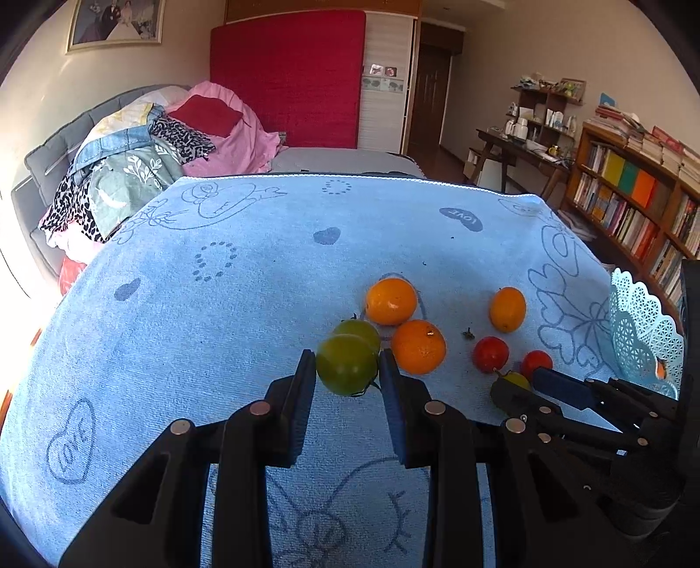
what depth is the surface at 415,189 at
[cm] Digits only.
45.1
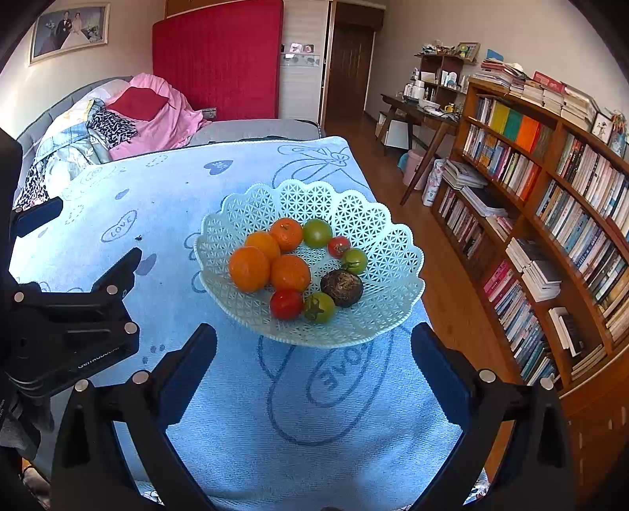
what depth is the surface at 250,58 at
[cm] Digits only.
212.1
